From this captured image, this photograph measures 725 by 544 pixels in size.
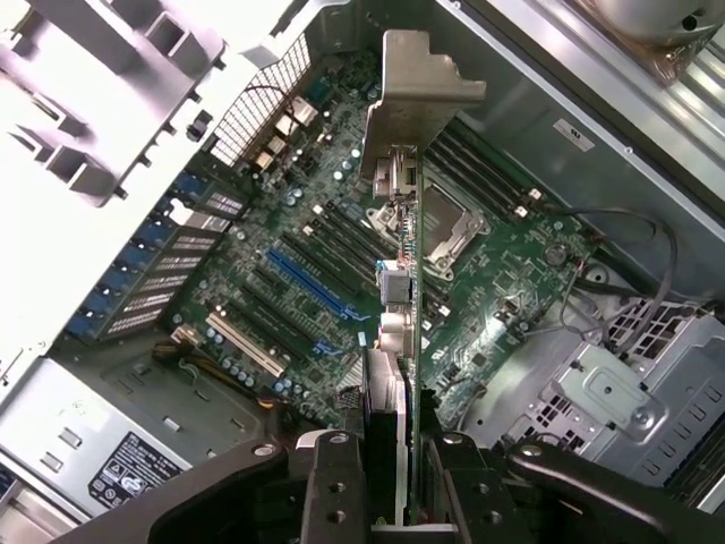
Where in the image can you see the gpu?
(400, 295)

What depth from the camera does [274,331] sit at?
1.387 ft

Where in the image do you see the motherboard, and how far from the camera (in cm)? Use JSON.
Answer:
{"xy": [521, 272], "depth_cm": 42.4}

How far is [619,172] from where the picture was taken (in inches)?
11.80

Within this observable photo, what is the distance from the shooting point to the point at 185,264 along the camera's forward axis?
383 millimetres

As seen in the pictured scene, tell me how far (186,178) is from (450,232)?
0.771ft

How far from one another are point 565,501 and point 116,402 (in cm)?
28.0

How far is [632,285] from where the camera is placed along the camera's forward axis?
443mm

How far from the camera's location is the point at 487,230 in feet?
1.382

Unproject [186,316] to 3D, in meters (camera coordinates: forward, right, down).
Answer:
(0.423, -0.166, 0.037)

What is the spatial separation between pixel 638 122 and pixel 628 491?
1.574 ft

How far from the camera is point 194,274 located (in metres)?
0.421

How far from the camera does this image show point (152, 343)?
1.268 ft

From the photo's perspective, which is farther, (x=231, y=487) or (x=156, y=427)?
(x=156, y=427)

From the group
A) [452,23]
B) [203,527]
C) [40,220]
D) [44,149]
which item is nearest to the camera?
[203,527]

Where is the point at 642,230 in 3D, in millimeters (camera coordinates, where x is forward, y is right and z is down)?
(351, 224, -37)

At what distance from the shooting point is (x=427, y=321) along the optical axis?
1.363 ft

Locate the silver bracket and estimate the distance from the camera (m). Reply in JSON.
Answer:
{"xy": [419, 85], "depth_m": 0.110}

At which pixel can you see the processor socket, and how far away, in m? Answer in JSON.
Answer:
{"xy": [453, 231], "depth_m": 0.419}

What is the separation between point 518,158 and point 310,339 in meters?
0.255

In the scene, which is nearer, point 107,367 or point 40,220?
point 107,367
